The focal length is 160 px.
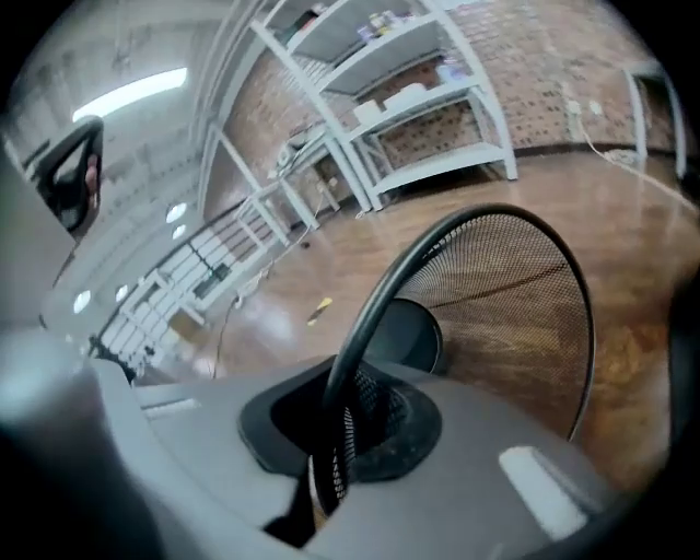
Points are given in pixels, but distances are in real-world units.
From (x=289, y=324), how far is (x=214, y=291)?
2618mm

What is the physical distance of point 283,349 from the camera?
1.843 feet

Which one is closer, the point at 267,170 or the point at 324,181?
the point at 324,181

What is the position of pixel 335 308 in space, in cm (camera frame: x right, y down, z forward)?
(-5.5, 11.3, 60.4)

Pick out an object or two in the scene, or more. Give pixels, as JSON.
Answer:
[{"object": "wastebasket", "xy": [514, 294]}]

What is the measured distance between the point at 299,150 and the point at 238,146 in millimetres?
1888

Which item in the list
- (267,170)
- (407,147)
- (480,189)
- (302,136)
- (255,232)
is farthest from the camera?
(255,232)

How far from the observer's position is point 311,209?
2.246 m

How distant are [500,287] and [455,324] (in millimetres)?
158

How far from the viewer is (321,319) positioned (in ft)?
1.955

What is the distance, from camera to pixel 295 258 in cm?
135.3

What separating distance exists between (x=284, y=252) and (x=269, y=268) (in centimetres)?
28.0

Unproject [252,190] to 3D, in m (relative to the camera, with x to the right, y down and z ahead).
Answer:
(-1.795, -1.606, 2.583)

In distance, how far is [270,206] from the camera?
2.547m

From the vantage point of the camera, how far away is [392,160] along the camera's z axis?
1.364 metres

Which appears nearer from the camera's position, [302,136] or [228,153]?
[302,136]

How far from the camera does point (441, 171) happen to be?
81.6 cm

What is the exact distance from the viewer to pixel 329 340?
1.627ft
